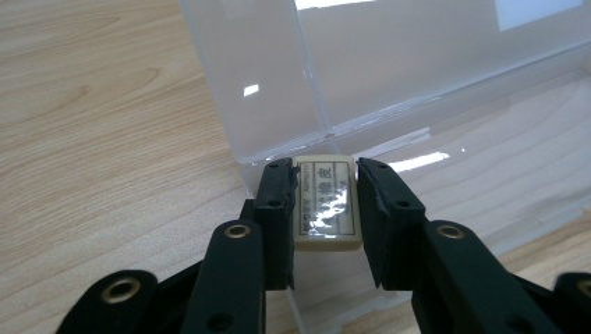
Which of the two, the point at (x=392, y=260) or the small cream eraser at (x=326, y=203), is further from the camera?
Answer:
The small cream eraser at (x=326, y=203)
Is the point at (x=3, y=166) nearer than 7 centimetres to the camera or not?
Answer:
No
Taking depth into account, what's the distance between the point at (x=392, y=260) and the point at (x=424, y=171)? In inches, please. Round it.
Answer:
3 inches
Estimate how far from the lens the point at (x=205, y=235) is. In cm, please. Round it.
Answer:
13 centimetres
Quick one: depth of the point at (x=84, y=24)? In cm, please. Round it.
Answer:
21 centimetres
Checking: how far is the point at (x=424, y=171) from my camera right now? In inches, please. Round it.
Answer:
6 inches
